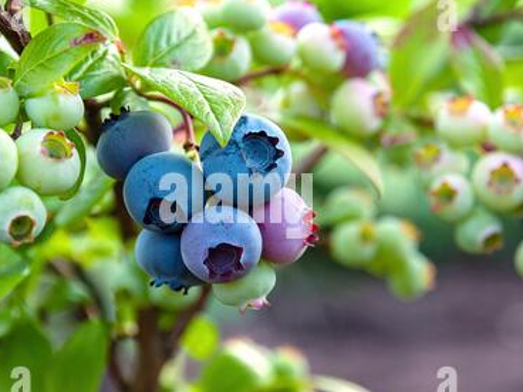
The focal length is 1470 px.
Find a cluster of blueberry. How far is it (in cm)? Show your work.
Location: (208, 205)
Edge pixels: (103, 131), (290, 262)
Span in pixels = sqrt((290 - 103)^2 + (262 - 131)^2) = 228 px
Real span ≈ 4.0 cm
Distance = focal length * real span / span in pixels = 1470 * 4.0 / 228 = 25.8 cm
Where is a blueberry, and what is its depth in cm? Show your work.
Location: (247, 162)
Edge pixels: (211, 188), (284, 135)
Span in pixels = sqrt((284 - 211)^2 + (188 - 135)^2) = 90 px
Real span ≈ 1.6 cm
Distance = focal length * real span / span in pixels = 1470 * 1.6 / 90 = 26.1 cm
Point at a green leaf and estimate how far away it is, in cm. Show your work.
Location: (198, 97)
Edge pixels: (127, 66), (239, 117)
Span in pixels = sqrt((239 - 127)^2 + (117 - 66)^2) = 123 px
Real span ≈ 2.2 cm
Distance = focal length * real span / span in pixels = 1470 * 2.2 / 123 = 26.3 cm
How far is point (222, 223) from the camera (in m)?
0.25
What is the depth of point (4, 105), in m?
0.26
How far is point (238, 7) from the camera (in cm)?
32.8
